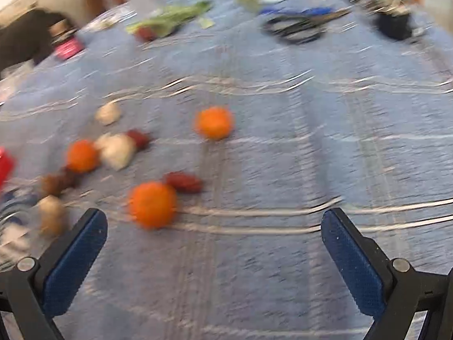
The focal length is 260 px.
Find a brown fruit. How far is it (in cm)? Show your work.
Pixel: (183, 182)
Endpoints: (163, 178), (202, 186)
Size in the image = √((202 − 163)² + (186 − 178)²) = 40 px
Real size ≈ 3.3 cm
Depth = focal length × real size ÷ size in the image = 260 × 3.3 ÷ 40 = 21.4 cm
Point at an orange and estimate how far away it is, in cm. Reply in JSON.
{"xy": [153, 202], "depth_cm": 17.2}
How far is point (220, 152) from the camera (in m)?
0.224
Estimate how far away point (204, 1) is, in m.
0.509
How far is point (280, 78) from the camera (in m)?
0.277
